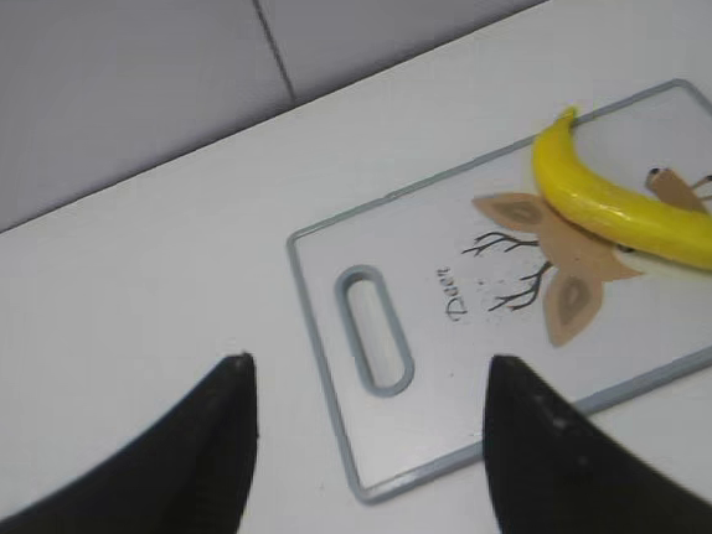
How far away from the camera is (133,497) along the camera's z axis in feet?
0.240

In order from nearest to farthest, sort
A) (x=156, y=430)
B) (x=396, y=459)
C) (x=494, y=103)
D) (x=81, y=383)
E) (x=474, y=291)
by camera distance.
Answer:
1. (x=156, y=430)
2. (x=396, y=459)
3. (x=474, y=291)
4. (x=81, y=383)
5. (x=494, y=103)

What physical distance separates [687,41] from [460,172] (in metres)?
0.240

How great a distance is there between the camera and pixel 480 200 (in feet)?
1.656

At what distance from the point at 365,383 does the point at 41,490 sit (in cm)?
26.0

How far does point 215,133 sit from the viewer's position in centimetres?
62.7

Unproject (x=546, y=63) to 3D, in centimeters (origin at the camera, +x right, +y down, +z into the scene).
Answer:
(18.1, -19.3, 57.1)

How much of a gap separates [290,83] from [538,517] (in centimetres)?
57.0

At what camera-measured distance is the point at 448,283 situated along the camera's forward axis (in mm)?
471

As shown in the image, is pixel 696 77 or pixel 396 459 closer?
pixel 396 459

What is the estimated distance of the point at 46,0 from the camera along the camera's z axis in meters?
0.476

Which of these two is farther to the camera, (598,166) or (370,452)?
(598,166)

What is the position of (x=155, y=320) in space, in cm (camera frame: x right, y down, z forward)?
(-17.2, 4.6, 52.8)

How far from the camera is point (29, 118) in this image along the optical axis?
55.2cm

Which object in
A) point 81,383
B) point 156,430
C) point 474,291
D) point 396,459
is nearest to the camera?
point 156,430

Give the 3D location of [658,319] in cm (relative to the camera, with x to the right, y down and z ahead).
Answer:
(20.4, 3.5, 41.7)

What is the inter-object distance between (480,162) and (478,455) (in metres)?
0.246

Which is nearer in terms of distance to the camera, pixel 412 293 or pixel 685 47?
pixel 412 293

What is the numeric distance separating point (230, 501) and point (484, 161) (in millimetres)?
460

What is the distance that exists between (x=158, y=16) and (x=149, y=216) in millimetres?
187

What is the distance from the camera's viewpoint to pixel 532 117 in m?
0.541

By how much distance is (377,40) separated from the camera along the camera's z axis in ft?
1.965

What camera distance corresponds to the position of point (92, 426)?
490mm
